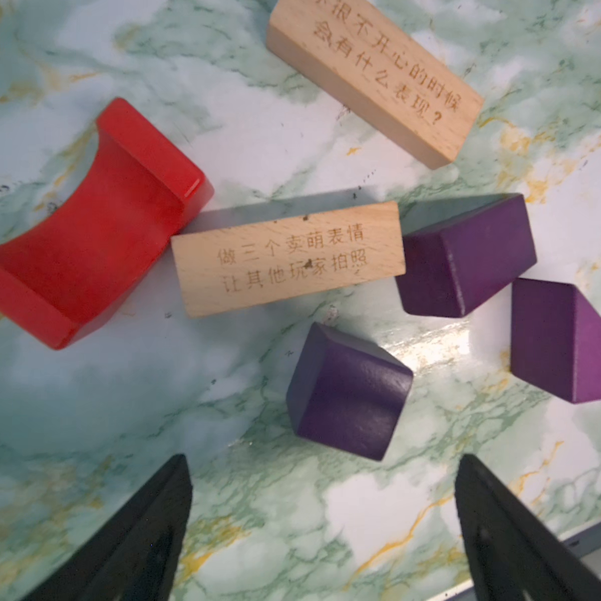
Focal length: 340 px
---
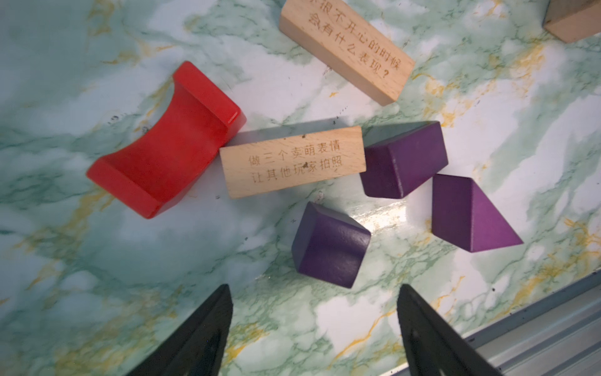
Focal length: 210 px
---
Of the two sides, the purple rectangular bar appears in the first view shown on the right.
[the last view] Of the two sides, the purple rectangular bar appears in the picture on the right.
